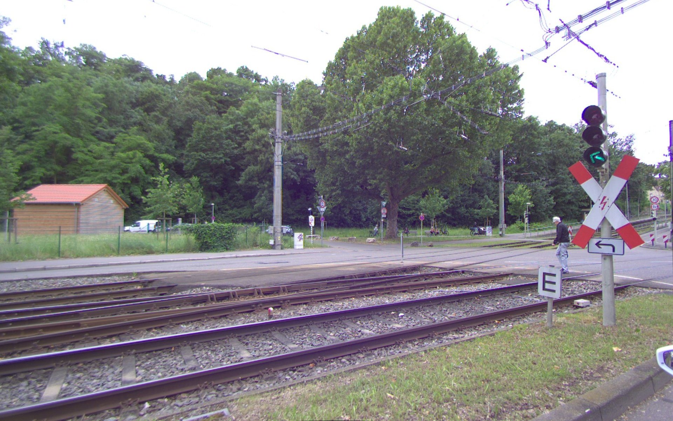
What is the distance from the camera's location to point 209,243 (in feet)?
71.1

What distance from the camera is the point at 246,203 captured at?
174 ft

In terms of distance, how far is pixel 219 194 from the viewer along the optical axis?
5205 cm

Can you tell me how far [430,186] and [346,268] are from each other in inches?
1255

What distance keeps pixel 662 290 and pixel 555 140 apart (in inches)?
2533

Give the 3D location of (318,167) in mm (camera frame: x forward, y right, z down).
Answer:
(40743, -2449, -5188)

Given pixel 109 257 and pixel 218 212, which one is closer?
pixel 109 257

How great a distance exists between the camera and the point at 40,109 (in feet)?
148

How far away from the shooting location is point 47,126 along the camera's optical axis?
139 feet

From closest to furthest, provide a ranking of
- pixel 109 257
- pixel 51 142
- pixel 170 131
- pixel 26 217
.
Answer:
pixel 109 257 → pixel 26 217 → pixel 51 142 → pixel 170 131

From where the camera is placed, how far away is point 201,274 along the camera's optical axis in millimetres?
10314

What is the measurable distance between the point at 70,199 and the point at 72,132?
27.5m

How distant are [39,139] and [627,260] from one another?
58.8 meters

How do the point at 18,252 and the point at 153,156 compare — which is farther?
the point at 153,156

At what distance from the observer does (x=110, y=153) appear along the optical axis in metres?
53.9

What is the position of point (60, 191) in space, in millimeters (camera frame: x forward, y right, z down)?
(30250, -24422, -1844)

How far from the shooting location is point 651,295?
6.74 metres

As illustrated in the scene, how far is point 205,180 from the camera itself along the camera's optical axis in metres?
49.6

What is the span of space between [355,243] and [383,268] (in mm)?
16278

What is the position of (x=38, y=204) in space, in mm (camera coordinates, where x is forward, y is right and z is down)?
(29206, -25427, -681)

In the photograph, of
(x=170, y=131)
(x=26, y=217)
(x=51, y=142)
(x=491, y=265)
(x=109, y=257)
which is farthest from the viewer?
(x=170, y=131)

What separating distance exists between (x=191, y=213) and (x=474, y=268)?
149ft

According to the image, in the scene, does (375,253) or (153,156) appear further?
(153,156)
